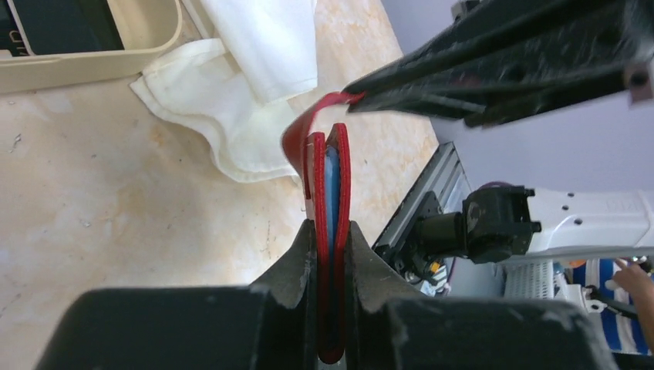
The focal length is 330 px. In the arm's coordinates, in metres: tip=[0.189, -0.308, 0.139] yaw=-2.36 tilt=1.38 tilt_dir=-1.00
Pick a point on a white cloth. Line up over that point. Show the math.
White cloth: at (266, 27)
Going straight down, the gripper lands at: (193, 263)
Gap right in the picture ~ 0.011 m
Gap up in the picture ~ 0.202 m
Picture right, in the arm's axes = (cos(yaw), sin(yaw)) = (cos(-2.36), sin(-2.36)) = (-0.710, -0.704)
Picture up, in the arm's axes = (-sin(yaw), cos(yaw)) = (0.704, -0.710)
Move = gap right * picture right + gap up * picture up = 0.011 * (-0.710, -0.704) + 0.202 * (0.704, -0.710) = (0.134, -0.151) m
New position = tip + move = (0.189, -0.308) + (0.134, -0.151) = (0.323, -0.459) m
Distance to move = sqrt(0.134**2 + (-0.151)**2) = 0.202 m
Lined up to begin with (within 0.02 m)? 0.202 >= 0.02, so no
